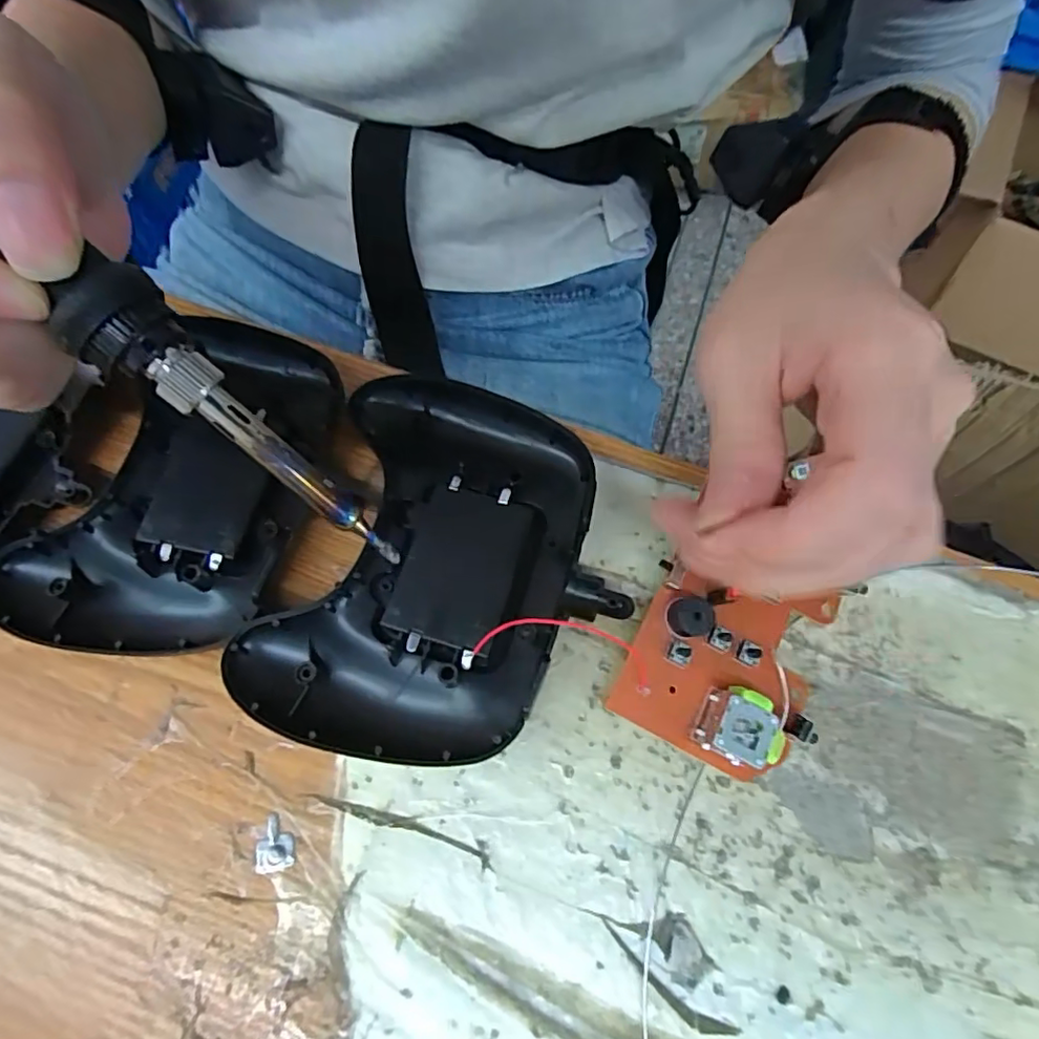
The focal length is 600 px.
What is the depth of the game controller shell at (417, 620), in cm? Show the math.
Endpoints: (520, 404), (342, 755)
Actual size ≈ 12.7 cm
Size in pixels = √((520 - 342)² + (755 - 404)²) = 394 px
Distance = focal length × actual size / size in pixels = 600 × 12.7 / 394 = 19.3 cm
